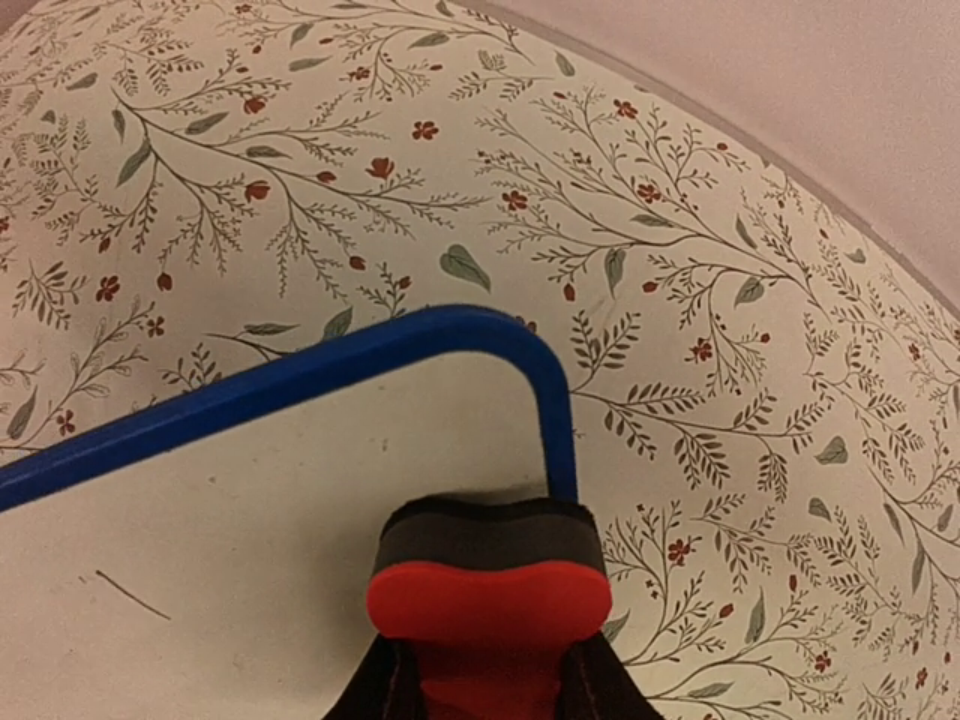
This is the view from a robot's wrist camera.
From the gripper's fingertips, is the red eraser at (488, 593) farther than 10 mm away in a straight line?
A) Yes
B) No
A
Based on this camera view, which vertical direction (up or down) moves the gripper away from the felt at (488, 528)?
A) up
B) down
B
